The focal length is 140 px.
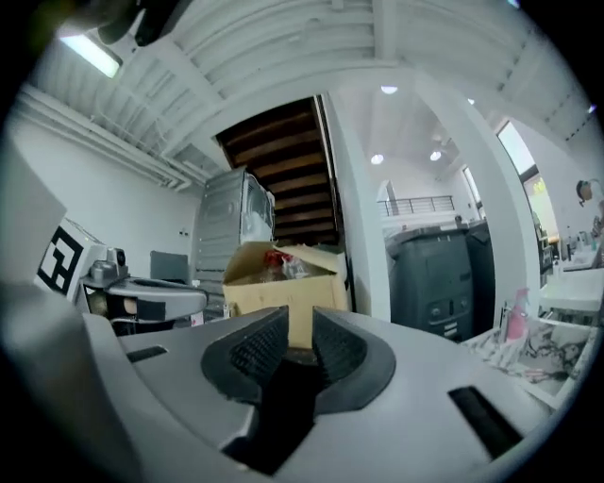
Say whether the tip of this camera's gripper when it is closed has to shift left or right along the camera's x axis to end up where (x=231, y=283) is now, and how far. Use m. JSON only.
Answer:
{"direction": "left", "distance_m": 0.371}

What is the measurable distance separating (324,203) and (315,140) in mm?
878

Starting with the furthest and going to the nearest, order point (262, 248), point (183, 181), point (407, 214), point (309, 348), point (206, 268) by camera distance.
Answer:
point (407, 214) → point (183, 181) → point (206, 268) → point (262, 248) → point (309, 348)

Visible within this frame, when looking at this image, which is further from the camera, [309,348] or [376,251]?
[376,251]

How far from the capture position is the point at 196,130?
3.798 ft

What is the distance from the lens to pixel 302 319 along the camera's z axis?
48.0 centimetres

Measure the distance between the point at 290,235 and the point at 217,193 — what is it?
155.0cm

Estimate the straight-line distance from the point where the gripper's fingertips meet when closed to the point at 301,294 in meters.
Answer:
0.404

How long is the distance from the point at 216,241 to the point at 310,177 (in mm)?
1420

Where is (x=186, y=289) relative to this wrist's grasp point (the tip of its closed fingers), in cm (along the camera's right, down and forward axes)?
(-12.7, 0.5, 2.8)

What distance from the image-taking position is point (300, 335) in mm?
480

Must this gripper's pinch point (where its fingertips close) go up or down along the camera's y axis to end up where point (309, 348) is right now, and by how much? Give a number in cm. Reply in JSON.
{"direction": "down", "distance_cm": 36.8}

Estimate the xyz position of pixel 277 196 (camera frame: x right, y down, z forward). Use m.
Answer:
(-0.356, -0.635, 2.078)

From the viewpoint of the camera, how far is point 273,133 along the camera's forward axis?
1.439 metres

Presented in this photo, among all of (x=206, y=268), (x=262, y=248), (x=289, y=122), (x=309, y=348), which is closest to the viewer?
(x=309, y=348)

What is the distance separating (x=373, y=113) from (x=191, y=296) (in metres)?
4.270

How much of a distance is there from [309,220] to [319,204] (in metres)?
0.339

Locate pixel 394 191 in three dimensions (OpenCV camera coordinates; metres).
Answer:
(3.392, -1.744, 4.513)

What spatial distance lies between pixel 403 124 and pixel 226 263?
15.696ft

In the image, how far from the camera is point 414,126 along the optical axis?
260.6 cm

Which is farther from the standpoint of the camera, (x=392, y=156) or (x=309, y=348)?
(x=392, y=156)

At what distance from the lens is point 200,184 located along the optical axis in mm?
2085

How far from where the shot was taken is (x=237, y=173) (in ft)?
3.516

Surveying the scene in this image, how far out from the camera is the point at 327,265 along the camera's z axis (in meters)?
0.470

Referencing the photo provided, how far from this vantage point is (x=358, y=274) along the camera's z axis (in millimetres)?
1062

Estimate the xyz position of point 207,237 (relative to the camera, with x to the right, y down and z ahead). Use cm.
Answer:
(-76.6, -1.3, 103.5)

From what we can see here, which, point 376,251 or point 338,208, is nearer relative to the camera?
point 376,251
